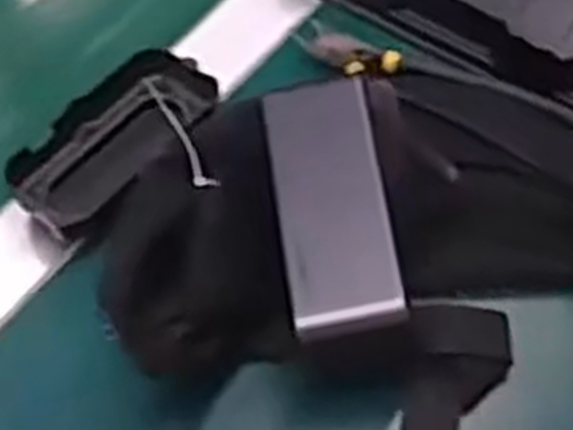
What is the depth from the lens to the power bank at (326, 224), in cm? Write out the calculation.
Edges: (305, 85), (354, 334)
True size parallel to the image plane ≈ 10.9 cm
Apparent size = √((354 − 305)² + (334 − 85)²) = 254 px
Focal length ≈ 1190 px
Distance from the camera = focal length × true size ÷ apparent size = 1190 × 10.9 ÷ 254 = 51.1 cm
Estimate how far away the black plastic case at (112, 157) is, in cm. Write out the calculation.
Edges: (26, 212), (189, 58)
True size parallel to the image plane ≈ 11.0 cm
Apparent size = √((189 − 26)² + (212 − 58)²) = 224 px
Distance from the camera = focal length × true size ÷ apparent size = 1190 × 11.0 ÷ 224 = 58.4 cm
